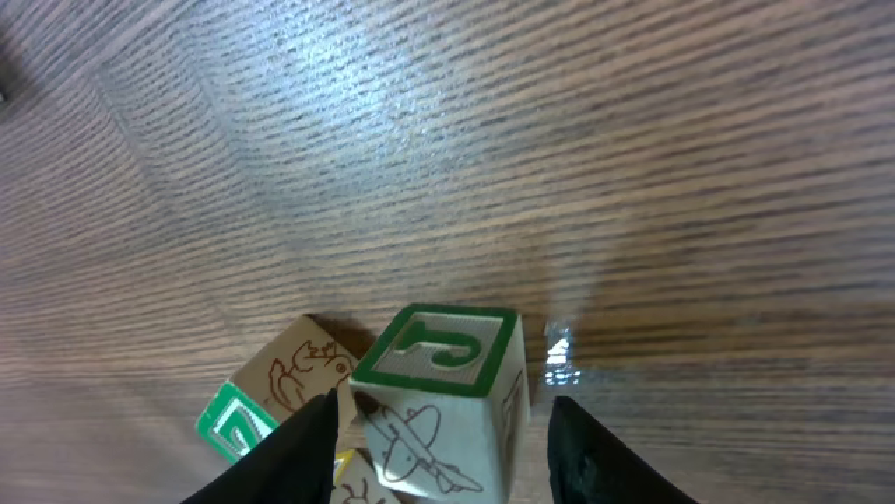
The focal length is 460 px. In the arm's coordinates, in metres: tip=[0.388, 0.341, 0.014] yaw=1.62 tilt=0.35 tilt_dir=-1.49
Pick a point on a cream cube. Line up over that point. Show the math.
Cream cube: at (439, 378)
Where the gripper would land: (442, 417)
Offset right in the picture ≈ 0.001 m
Offset up in the picture ≈ 0.013 m
Picture right, in the arm's axes = (cos(yaw), sin(yaw)) = (cos(1.62), sin(1.62)) = (-0.049, 0.999)
Picture up, in the arm's axes = (-sin(yaw), cos(yaw)) = (-0.999, -0.049)
Move = offset right × picture right + offset up × picture up = 0.001 × (-0.049, 0.999) + 0.013 × (-0.999, -0.049) = (-0.013, 0.000) m
Goal = tip + move = (0.388, 0.341) + (-0.013, 0.000) = (0.375, 0.341) m
Distance to move = √((-0.013)² + 0.000²) = 0.013 m
Already lined up (within 0.02 m)? 0.013 < 0.02, so yes
